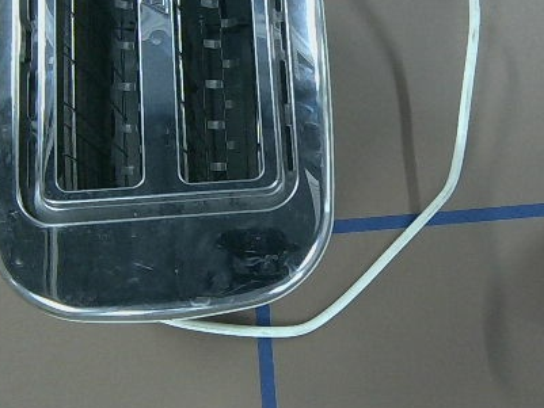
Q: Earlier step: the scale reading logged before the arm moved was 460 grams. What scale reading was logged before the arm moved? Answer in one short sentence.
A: The logged scale reading was 460 grams.
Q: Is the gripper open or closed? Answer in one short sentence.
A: The gripper can't be seen in this photo, so there is no way to tell.
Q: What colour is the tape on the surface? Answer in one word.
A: Blue
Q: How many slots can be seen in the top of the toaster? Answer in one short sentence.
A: Two slots can be seen.
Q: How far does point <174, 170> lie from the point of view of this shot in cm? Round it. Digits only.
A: 28
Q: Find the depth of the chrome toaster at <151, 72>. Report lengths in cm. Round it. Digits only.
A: 29
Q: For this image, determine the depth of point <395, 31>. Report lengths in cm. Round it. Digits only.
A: 48
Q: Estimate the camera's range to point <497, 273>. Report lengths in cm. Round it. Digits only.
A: 46
